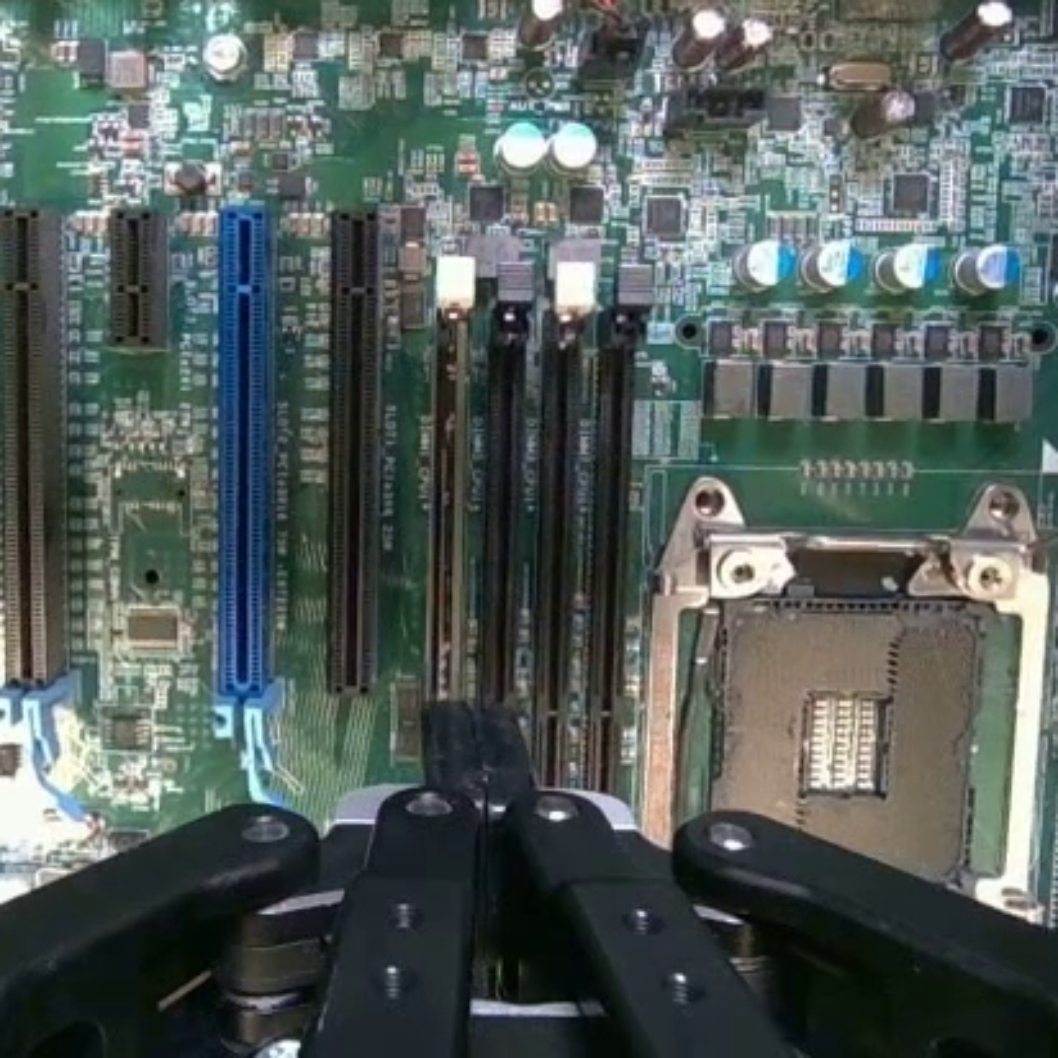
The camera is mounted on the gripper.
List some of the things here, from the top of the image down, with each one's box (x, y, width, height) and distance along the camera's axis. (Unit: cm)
1. white plastic connector: [434, 254, 44, 59]; 17.2 cm
2. white plastic connector: [552, 259, 46, 59]; 17.1 cm

